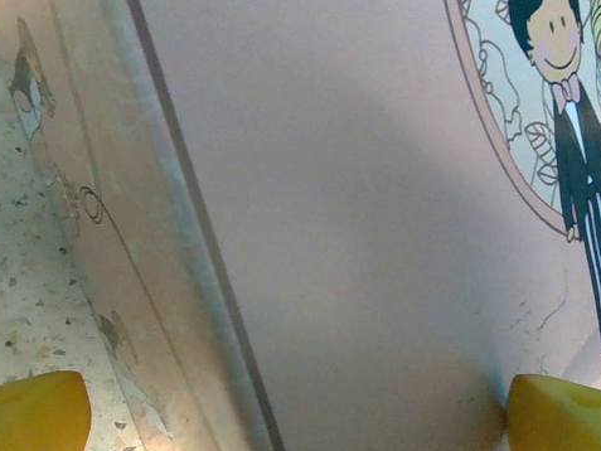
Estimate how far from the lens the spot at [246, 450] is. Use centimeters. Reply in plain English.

From where the picture was taken, the spot at [246, 450] is about 6.8 centimeters away.

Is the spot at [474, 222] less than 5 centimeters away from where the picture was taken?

no

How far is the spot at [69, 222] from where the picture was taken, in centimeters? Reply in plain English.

The camera is separated from the spot at [69, 222] by 11.4 centimeters.

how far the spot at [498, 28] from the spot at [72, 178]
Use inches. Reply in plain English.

From the spot at [498, 28] to the spot at [72, 178] it is 3.6 inches.

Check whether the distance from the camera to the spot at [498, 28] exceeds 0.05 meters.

yes

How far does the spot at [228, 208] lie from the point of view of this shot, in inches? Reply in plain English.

Seen from the camera, the spot at [228, 208] lies at a depth of 2.5 inches.

